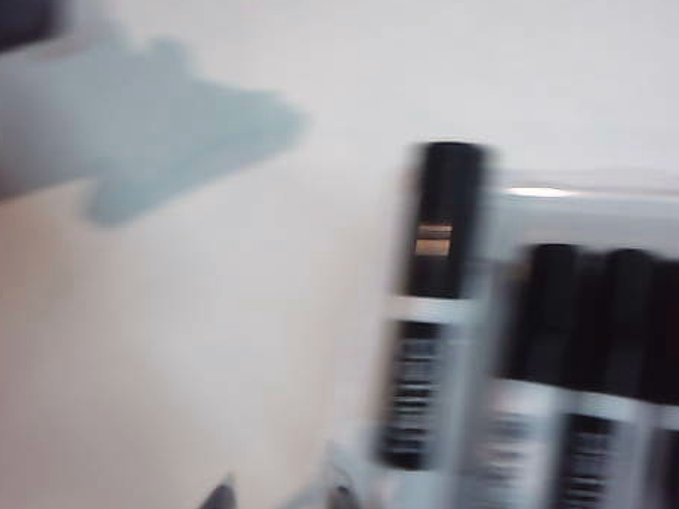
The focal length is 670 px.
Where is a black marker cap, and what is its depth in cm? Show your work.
Pixel: (450, 172)
Edge pixels: (433, 297), (455, 143)
Span in the image = sqrt((455 - 433)^2 + (297 - 143)^2) = 156 px
Actual span: about 3.7 cm
Depth = focal length * actual span / span in the image = 670 * 3.7 / 156 = 15.9 cm
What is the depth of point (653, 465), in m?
0.129
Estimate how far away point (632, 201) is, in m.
0.161
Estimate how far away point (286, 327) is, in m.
0.182
